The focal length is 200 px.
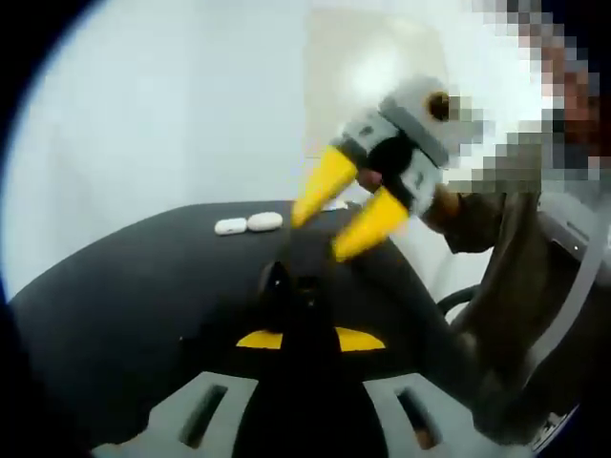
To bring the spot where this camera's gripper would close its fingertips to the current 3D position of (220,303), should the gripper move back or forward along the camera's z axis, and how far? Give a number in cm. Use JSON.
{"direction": "forward", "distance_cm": 2.3}

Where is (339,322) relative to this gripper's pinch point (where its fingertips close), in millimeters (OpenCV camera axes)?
(22, 11, 8)

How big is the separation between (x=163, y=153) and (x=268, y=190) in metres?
0.435

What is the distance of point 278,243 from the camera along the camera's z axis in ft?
0.928

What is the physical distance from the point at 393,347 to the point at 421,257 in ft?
2.326

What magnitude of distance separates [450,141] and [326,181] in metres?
0.110

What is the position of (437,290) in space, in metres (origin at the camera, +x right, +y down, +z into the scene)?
(0.558, 0.241, 0.750)

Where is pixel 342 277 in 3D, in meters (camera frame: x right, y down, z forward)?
(0.030, 0.040, 0.195)

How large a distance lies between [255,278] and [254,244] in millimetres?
94

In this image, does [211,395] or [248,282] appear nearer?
[211,395]

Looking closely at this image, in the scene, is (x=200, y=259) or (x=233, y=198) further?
(x=233, y=198)

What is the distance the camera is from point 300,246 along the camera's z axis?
27.1 centimetres

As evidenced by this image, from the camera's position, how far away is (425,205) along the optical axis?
0.122m

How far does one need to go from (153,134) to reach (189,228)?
1.453 feet

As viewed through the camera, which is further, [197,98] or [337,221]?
[197,98]

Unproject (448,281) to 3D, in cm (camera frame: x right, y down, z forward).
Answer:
(60.2, 19.8, 73.1)

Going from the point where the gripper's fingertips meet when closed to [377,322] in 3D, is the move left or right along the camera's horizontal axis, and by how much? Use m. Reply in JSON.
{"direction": "right", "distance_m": 0.049}

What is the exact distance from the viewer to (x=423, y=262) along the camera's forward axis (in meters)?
0.713

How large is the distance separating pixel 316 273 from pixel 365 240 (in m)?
0.117

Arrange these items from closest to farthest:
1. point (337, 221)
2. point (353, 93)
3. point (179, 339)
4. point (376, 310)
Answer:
point (179, 339) < point (376, 310) < point (337, 221) < point (353, 93)

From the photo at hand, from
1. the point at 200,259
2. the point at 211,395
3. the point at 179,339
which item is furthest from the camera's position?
the point at 200,259

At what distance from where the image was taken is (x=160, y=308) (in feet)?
0.422

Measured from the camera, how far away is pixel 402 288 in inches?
6.71

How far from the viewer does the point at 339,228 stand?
359 mm

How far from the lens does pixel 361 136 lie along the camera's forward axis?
0.122 m

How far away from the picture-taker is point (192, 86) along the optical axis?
0.541 m

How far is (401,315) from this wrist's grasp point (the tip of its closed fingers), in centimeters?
7.2
